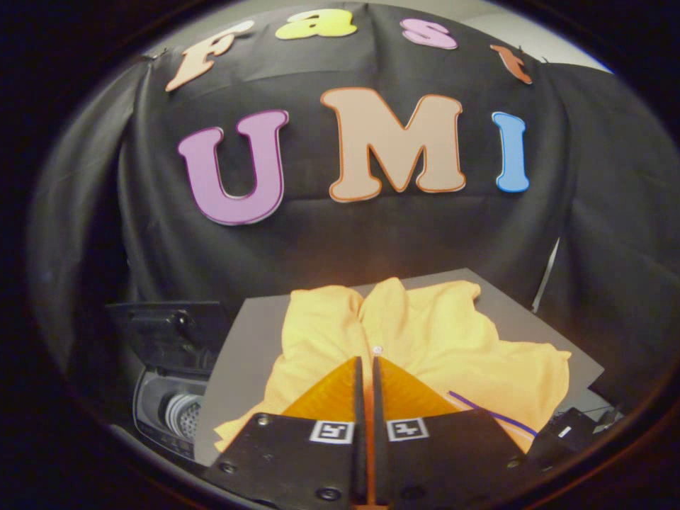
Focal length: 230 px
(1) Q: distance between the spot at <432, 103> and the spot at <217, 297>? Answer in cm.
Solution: About 81.1 cm apart.
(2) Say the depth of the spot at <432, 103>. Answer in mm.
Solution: That's 404 mm.
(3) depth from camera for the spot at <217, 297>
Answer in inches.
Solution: Somewhere near 23.7 in.
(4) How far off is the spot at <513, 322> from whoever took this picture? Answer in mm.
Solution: I'd say 192 mm.
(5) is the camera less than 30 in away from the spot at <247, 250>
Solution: Yes
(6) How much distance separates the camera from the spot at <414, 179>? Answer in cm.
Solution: Roughly 48.7 cm.
